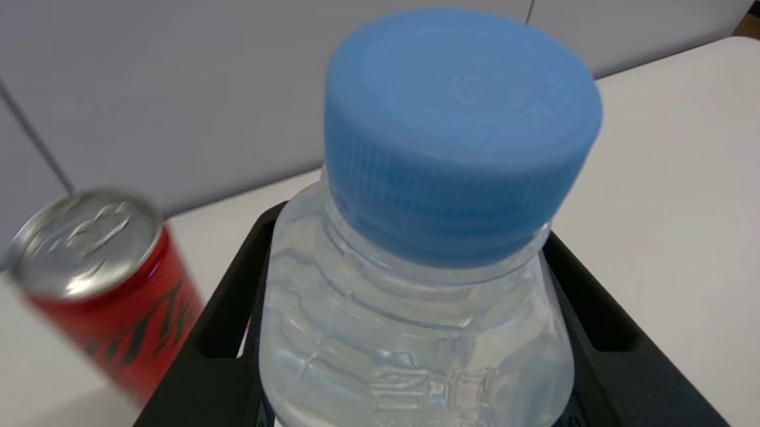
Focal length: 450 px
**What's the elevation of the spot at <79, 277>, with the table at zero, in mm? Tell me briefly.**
It's 148 millimetres up.

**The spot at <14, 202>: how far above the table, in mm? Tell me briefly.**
Its height is 59 millimetres.

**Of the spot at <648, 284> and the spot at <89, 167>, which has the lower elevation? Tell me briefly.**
The spot at <648, 284> is lower.

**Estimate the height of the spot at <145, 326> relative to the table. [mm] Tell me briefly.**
Its height is 120 millimetres.

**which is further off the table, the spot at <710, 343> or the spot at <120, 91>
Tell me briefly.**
The spot at <120, 91> is higher.

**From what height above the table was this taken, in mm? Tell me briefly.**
The camera is at 281 millimetres.

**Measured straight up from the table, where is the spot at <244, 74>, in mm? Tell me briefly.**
It's 110 millimetres up.

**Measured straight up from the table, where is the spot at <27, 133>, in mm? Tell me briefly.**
It's 106 millimetres up.

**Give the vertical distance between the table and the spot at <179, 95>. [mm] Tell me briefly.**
It's 107 millimetres up.

